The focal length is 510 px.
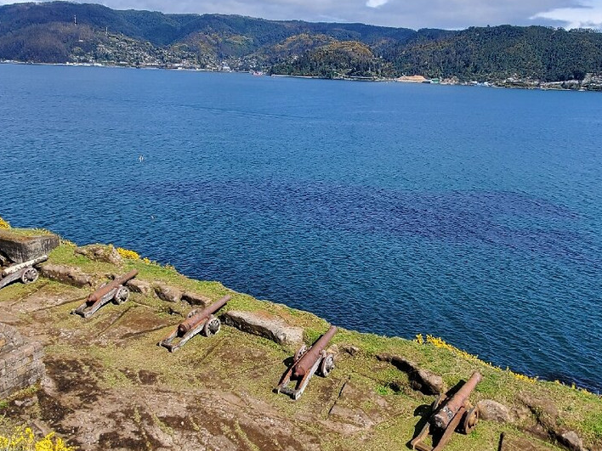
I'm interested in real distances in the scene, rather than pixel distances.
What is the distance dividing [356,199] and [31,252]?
36548 mm

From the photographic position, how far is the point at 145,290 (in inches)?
950

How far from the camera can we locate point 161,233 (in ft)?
144

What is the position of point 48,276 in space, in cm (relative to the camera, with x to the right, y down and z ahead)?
(-1292, 262, 2551)

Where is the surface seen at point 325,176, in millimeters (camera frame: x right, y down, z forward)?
(3091, -6335, 65625)

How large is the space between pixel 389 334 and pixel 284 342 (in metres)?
12.0

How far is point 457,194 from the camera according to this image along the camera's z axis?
59.1m

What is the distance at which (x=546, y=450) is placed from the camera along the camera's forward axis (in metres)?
15.5

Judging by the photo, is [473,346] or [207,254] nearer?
[473,346]

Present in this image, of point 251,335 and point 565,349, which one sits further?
point 565,349

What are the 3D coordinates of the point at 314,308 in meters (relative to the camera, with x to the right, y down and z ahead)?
(0.84, 5.47, 33.04)

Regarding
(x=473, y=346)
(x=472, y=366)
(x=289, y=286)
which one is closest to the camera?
(x=472, y=366)

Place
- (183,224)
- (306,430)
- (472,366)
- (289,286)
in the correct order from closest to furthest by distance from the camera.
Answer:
1. (306,430)
2. (472,366)
3. (289,286)
4. (183,224)

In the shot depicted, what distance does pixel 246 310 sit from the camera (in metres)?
22.6

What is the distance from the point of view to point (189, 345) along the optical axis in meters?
20.4

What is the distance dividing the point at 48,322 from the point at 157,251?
62.2ft

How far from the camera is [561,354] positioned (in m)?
29.8

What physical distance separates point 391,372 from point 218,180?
45.9 m

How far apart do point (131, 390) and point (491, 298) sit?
26178mm

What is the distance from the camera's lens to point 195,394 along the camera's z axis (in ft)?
55.9

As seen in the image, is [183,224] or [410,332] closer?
[410,332]

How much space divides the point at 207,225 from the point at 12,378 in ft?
101

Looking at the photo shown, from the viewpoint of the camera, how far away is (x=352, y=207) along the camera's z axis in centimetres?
5295
